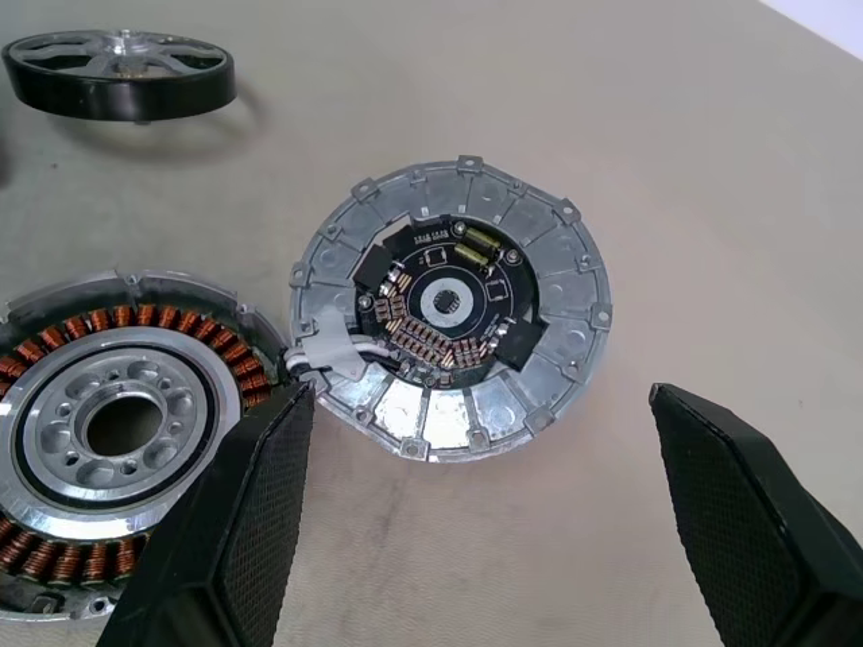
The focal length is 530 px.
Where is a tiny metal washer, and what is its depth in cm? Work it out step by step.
Position in the image: (487, 295)
Opposite edges: (326, 221), (579, 394)
Apparent span = √((579 − 326)² + (394 − 221)²) = 306 px
Physical span ≈ 9.0 cm
Depth = focal length × physical span / apparent span = 530 × 9.0 / 306 = 15.6 cm
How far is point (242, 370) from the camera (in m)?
0.151
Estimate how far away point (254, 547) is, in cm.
6.9
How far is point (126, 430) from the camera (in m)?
0.143
